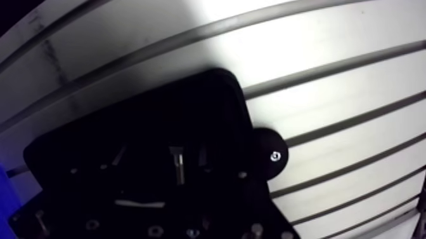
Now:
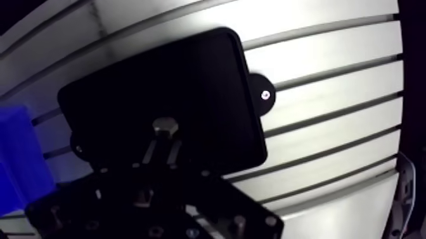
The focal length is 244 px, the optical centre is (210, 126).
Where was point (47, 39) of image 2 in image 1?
[6, 85]
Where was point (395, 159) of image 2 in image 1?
[417, 198]
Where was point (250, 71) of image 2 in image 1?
[256, 125]
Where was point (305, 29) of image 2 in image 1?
[328, 64]
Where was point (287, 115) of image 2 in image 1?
[303, 172]
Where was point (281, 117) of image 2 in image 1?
[295, 174]
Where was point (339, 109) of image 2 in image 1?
[363, 158]
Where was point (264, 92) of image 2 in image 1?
[274, 153]
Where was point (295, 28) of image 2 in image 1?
[315, 65]
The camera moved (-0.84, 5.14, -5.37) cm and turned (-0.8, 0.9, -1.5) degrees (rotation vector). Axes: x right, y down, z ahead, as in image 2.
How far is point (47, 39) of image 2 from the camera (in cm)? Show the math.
Same point in image 1: (6, 85)
Lens distortion: too large to triangulate
Depth by eye ≈ 21.4 cm
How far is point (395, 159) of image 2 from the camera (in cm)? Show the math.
Same point in image 1: (417, 198)
Lens distortion: too large to triangulate
Depth by eye ≈ 28.7 cm
